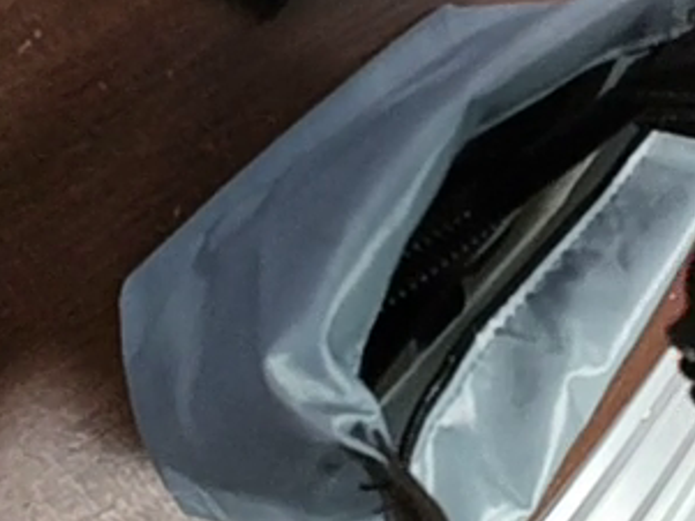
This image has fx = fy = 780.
(1) Could you estimate how far the point at (377, 254) is from the camera?
1) 12.0 centimeters 2) 20.7 centimeters
Solution: 1) 12.0 centimeters
(2) In this image, which is closer: the point at (400, 141) or the point at (636, 469)?
1) the point at (636, 469) 2) the point at (400, 141)
Solution: 2) the point at (400, 141)
(3) Next: the point at (499, 418) or the point at (375, 282), which is closer to the camera?
1) the point at (499, 418) 2) the point at (375, 282)
Solution: 2) the point at (375, 282)
(4) I want to know how far the point at (652, 8) is from the camera.
1) 7.4 centimeters 2) 16.2 centimeters
Solution: 2) 16.2 centimeters
(5) camera to the point at (555, 169) distance pls
1) 15.8 centimeters 2) 8.2 centimeters
Solution: 1) 15.8 centimeters
